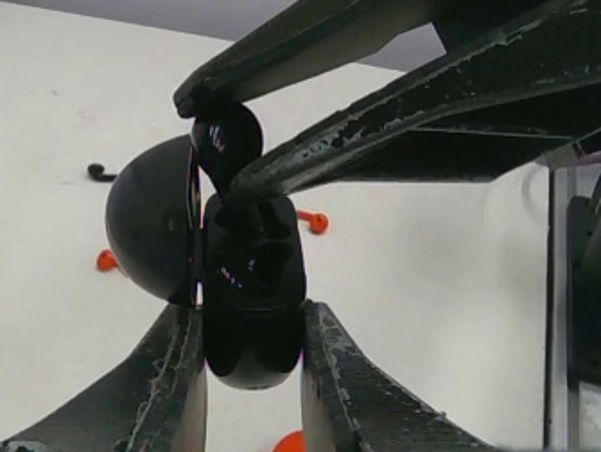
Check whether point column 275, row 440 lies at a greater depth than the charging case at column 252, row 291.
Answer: Yes
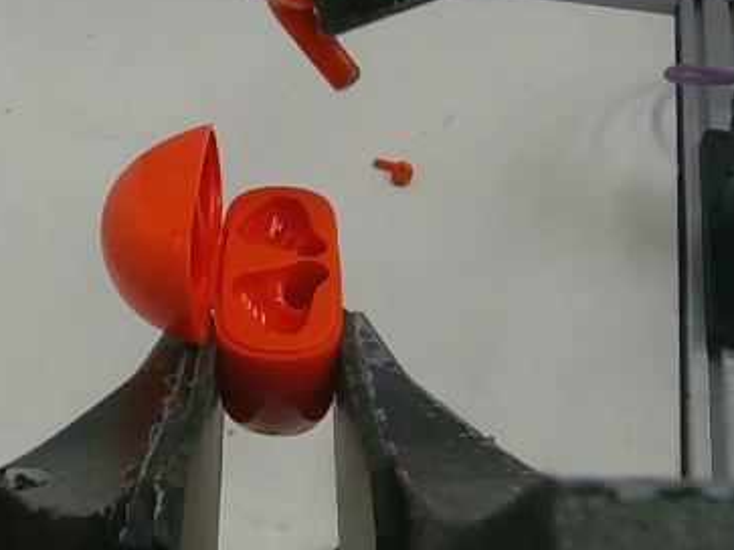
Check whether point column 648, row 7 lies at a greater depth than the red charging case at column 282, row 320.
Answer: Yes
